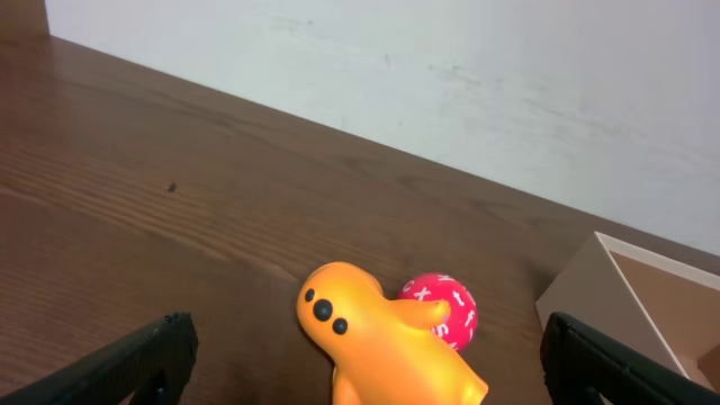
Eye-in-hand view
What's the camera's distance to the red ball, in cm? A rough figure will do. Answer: Close to 28 centimetres.
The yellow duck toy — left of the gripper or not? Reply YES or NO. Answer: NO.
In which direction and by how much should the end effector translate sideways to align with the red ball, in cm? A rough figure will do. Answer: That's 5 centimetres to the right.
